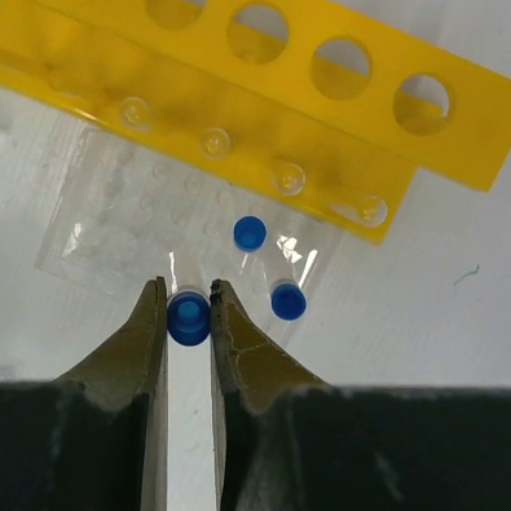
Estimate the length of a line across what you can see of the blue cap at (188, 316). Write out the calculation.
True span: about 1.4 cm
Edges: (188, 291), (188, 346)
Apparent span = 346 - 291 = 55 px
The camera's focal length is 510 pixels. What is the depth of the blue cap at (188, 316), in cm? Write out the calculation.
Distance from the camera = focal length * true span / apparent span = 510 * 1.4 / 55 = 13.0 cm
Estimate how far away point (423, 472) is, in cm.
3.1
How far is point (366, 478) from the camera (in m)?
0.031
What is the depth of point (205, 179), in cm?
27.6
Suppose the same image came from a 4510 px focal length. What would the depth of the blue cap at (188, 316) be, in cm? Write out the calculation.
Distance from the camera = focal length * true span / apparent span = 4510 * 1.4 / 55 = 114.8 cm
